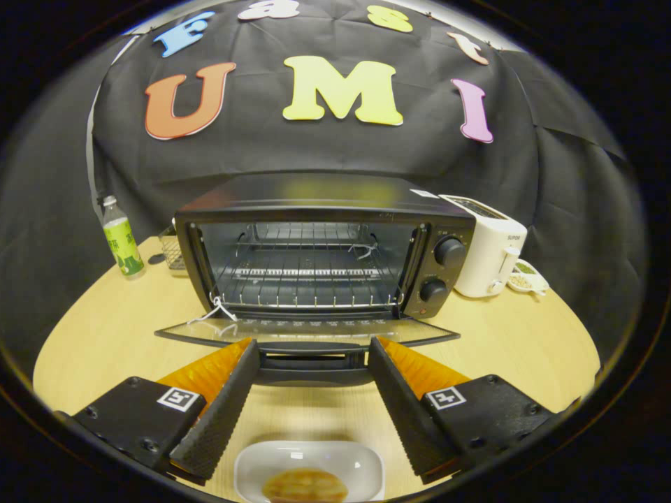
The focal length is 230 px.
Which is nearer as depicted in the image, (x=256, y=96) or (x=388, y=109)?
(x=256, y=96)

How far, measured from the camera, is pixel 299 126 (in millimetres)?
520

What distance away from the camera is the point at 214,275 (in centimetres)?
25.1

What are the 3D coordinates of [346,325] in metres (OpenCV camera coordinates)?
(0.016, 0.115, 0.300)

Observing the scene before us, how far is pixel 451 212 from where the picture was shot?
224 millimetres

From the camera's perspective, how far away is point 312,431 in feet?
0.535

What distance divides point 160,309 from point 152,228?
431mm

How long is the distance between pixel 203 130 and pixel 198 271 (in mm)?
517

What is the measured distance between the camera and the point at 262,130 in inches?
19.92

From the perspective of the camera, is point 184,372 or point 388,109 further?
point 388,109

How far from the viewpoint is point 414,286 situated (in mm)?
265

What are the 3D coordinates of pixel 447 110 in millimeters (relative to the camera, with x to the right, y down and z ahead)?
(379, -528, 535)

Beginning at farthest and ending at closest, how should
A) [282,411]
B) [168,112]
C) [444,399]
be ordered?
[168,112]
[282,411]
[444,399]

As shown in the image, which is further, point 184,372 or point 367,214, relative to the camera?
point 367,214

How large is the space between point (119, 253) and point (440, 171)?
870 mm

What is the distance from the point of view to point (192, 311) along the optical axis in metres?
0.308

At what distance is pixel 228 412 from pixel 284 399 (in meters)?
0.170

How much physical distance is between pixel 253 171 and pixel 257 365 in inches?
21.77

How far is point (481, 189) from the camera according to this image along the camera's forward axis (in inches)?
26.45

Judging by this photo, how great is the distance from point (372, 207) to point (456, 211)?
0.335 feet

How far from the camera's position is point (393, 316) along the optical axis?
298mm

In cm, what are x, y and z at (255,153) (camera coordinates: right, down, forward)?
(-20.3, -30.0, 52.6)

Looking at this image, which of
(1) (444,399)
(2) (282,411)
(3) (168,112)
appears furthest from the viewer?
(3) (168,112)
